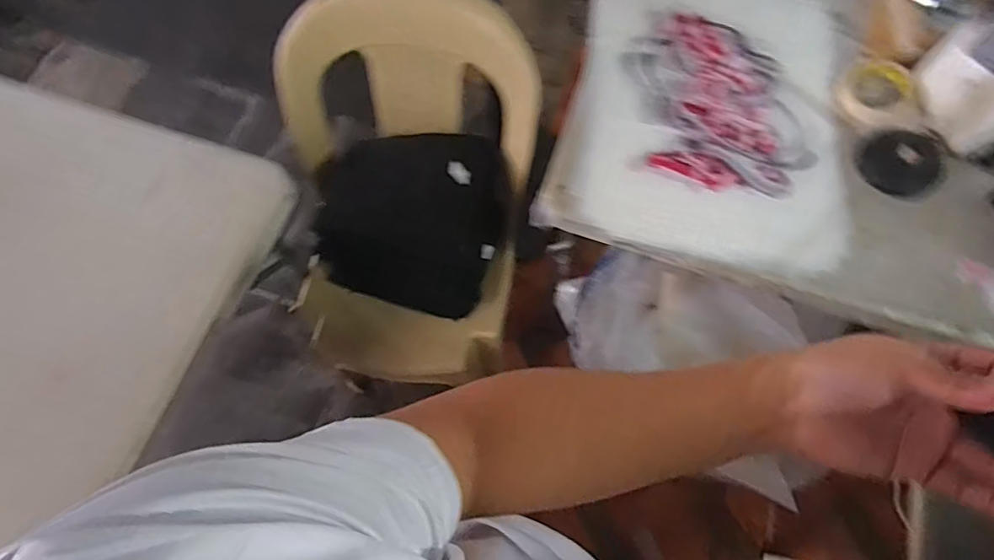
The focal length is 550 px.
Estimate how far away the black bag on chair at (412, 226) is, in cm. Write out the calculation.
Opposite edges: (312, 226), (510, 226)
Real size ≈ 34.7 cm
Apparent size = 510 - 312 = 198 px
Distance from the camera = focal length × real size / apparent size = 550 × 34.7 / 198 = 96.4 cm
